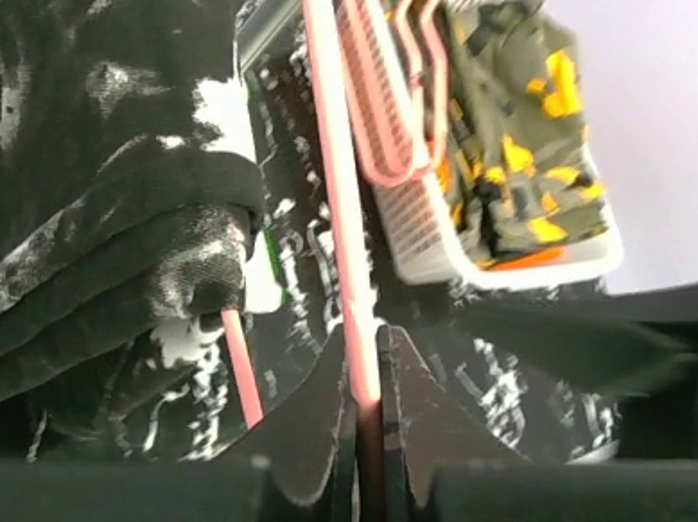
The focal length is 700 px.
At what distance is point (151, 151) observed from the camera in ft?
0.605

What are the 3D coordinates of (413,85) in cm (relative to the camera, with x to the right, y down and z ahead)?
(5.6, -15.3, 60.5)

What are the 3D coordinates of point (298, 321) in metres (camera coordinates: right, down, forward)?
(-0.040, 0.049, 0.566)

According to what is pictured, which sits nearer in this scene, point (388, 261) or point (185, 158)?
point (185, 158)

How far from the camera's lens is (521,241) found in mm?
636

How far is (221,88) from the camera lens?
19.7cm

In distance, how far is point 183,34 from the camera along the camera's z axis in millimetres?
196

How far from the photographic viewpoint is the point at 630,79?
2.819 feet

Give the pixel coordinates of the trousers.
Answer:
[26,124]

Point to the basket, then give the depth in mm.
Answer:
(528,255), 668 mm

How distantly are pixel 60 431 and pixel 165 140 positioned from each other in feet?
0.993

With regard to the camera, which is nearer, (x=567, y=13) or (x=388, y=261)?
(x=388, y=261)

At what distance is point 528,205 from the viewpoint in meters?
0.651

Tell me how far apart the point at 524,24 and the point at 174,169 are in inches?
24.71

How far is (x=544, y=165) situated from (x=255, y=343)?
345 millimetres

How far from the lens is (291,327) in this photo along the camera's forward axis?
0.560m

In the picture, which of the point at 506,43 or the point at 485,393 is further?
the point at 506,43

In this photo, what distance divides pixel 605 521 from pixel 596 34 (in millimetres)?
960

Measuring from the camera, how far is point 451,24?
0.624 m
